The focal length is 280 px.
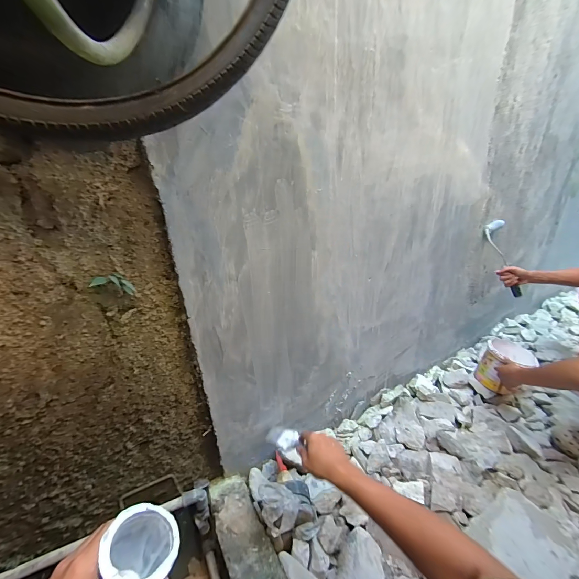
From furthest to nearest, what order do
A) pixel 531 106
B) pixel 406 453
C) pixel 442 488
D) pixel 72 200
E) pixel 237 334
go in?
pixel 531 106
pixel 406 453
pixel 442 488
pixel 237 334
pixel 72 200

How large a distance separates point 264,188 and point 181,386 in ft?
1.602

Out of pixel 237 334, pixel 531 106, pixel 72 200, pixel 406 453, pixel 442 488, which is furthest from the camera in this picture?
pixel 531 106

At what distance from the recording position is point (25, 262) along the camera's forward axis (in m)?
0.440

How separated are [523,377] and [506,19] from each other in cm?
109.5

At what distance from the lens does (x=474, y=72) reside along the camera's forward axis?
81.8 cm

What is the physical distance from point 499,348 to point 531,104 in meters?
0.984

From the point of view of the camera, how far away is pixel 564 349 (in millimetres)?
1337

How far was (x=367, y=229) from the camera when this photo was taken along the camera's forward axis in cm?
78.2

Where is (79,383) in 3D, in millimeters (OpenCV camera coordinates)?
(-409, 183, 537)

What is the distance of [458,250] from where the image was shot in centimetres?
106.8

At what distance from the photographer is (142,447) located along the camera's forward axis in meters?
0.644

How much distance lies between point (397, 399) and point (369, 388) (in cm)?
13.8

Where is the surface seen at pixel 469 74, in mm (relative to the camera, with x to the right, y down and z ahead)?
(529, -632, 808)

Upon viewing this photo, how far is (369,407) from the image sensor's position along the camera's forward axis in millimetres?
1076

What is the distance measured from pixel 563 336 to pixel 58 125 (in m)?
2.146

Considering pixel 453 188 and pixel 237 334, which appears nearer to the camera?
pixel 237 334

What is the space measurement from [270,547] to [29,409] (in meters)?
0.602

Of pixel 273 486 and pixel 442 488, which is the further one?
pixel 442 488

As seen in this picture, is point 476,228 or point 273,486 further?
point 476,228

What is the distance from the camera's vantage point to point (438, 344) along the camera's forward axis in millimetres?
1262

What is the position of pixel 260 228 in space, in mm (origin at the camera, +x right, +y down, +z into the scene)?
(-66, -136, 613)

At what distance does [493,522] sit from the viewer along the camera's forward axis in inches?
25.05
